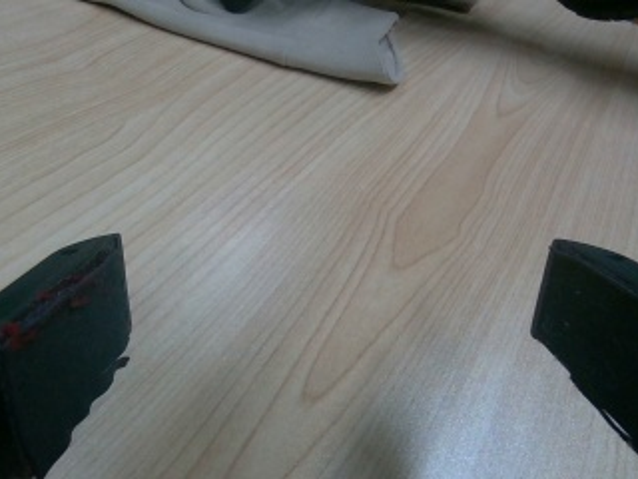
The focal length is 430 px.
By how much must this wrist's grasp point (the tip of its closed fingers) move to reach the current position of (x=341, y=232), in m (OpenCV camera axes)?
(0.006, -0.010, 0.052)

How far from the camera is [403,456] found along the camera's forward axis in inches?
4.66

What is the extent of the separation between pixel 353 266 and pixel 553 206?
0.334 ft

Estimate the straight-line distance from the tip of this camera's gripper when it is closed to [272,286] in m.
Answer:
0.037

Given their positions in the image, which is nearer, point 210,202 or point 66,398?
point 66,398

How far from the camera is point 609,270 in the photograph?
7.7 cm

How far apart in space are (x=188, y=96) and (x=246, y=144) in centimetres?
4.4

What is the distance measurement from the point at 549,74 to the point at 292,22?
0.532 feet

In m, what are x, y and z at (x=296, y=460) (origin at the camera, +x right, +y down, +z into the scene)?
(-0.006, 0.058, 0.113)

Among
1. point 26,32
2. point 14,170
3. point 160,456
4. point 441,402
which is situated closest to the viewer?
point 160,456

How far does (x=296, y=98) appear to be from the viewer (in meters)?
0.218

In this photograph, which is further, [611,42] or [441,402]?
[611,42]

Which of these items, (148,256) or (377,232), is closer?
(148,256)

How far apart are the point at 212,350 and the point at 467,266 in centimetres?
9.8

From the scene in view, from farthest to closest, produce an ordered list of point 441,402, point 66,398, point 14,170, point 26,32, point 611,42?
1. point 611,42
2. point 26,32
3. point 14,170
4. point 441,402
5. point 66,398

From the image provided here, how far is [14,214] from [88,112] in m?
0.063

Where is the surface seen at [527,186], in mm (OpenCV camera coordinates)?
(94, -24, 203)

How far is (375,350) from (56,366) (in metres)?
0.097

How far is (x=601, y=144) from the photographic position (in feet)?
0.771

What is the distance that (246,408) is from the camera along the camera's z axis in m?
0.119

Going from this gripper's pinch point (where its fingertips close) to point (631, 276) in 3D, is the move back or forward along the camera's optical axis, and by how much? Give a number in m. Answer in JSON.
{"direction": "back", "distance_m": 0.039}

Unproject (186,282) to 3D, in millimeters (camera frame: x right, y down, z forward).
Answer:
(-44, 14, 141)

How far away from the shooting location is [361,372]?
13.2cm

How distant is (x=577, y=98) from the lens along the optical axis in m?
0.262

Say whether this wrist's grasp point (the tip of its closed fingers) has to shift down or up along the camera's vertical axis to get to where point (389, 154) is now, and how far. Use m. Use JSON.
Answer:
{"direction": "up", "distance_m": 0.046}

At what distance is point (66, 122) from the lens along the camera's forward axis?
0.590 feet

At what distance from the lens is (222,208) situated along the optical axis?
0.164m
